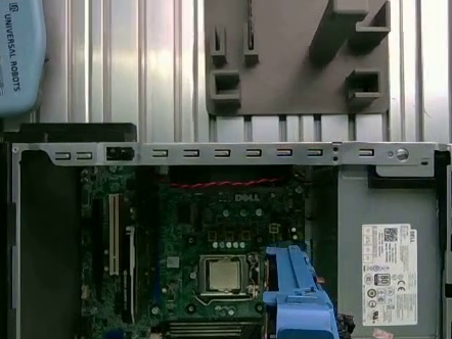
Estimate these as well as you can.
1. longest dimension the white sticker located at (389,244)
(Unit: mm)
Approx. 77 millimetres.
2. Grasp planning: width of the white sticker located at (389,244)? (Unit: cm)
Approx. 4.2 centimetres.
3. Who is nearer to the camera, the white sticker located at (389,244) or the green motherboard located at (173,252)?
The white sticker.
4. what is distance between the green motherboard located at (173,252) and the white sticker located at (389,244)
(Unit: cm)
Approx. 23.9 centimetres.
